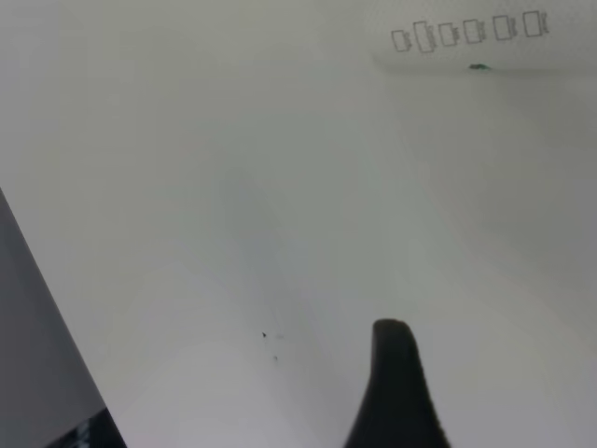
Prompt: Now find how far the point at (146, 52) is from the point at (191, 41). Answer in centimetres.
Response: 4.3cm

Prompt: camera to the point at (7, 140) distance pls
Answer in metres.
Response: 0.540m

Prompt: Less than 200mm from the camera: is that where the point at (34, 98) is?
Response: Nope

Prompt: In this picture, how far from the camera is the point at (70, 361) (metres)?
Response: 0.805m

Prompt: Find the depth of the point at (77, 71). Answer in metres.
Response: 0.485m

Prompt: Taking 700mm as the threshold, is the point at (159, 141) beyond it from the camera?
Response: Nope

